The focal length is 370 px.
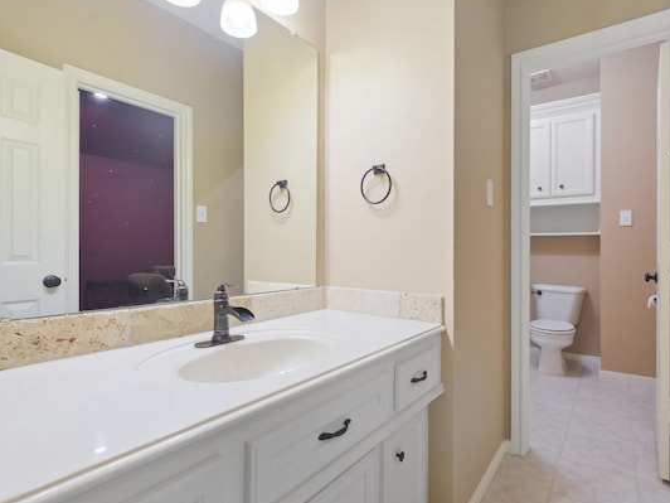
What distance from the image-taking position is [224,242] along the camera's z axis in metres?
1.30

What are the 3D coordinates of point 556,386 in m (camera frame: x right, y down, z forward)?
(1.66, 1.01, 2.64)

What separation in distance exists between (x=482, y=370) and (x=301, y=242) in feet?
3.06

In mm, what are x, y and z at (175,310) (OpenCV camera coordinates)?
(-458, 173, 1099)

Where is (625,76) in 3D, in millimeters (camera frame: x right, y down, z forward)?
(2165, -1302, 2612)

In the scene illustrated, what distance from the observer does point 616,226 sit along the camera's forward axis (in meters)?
2.65

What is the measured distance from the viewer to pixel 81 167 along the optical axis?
95 centimetres

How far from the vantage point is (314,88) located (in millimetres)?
1581

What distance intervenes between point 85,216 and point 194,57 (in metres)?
0.62

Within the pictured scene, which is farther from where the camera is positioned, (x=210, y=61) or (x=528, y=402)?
(x=528, y=402)

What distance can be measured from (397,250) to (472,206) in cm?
34

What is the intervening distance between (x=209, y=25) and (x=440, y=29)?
2.56ft

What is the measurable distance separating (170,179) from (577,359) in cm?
351

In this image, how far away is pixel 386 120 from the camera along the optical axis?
1.41 metres

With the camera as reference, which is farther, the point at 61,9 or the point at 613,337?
the point at 613,337

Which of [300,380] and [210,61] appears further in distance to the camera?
[210,61]

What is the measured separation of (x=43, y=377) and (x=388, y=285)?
101 centimetres

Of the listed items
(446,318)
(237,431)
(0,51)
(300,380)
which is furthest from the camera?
(446,318)

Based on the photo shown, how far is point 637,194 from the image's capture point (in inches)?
101

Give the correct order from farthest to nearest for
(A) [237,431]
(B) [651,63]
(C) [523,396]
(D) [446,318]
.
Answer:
(B) [651,63] → (C) [523,396] → (D) [446,318] → (A) [237,431]

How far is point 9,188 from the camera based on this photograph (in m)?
0.85

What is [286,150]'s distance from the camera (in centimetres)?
152

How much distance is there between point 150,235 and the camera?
1.09 metres
